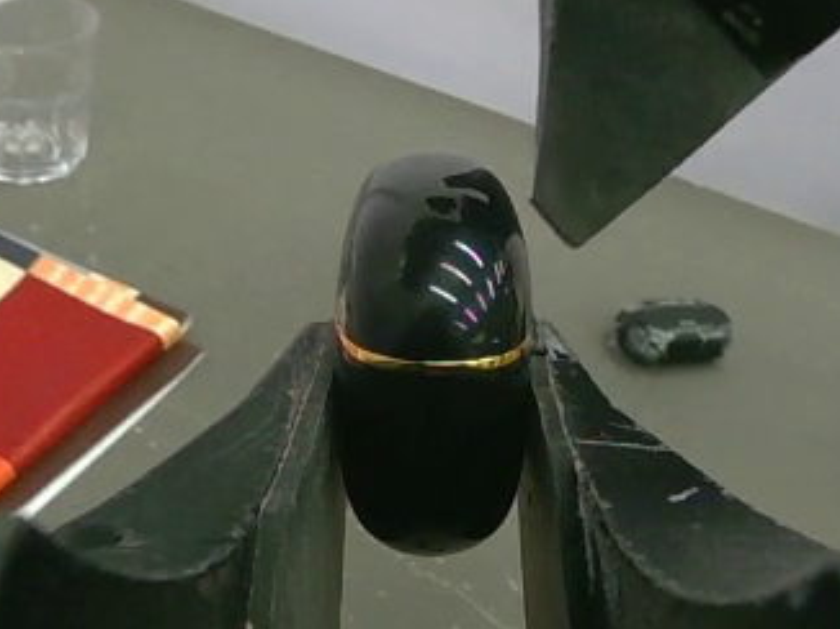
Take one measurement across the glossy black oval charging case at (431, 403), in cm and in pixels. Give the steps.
True size ≈ 4.8 cm
Edge pixels: (431, 155), (431, 555)
Size in the image = 555 - 155 = 400 px
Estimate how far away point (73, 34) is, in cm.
57.7
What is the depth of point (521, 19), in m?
0.785
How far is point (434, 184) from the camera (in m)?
0.115
